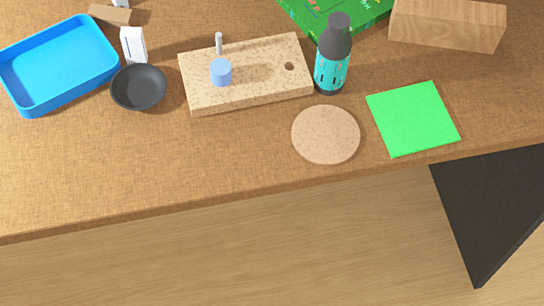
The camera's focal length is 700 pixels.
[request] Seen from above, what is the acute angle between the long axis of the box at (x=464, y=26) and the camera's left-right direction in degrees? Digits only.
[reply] 9
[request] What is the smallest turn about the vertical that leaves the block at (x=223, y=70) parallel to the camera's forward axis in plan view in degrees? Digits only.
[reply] 73
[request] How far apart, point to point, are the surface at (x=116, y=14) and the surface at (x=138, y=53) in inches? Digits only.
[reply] 3.6
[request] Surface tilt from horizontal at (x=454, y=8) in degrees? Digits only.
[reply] 0
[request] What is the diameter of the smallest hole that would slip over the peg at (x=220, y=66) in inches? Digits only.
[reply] 1.2
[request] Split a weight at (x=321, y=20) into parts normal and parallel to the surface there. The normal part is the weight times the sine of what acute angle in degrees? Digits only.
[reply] 90
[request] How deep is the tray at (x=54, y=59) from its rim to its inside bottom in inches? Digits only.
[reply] 0.9
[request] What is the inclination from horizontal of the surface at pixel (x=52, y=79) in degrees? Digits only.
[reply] 0
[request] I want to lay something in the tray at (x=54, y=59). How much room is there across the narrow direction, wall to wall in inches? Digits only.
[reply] 4.5
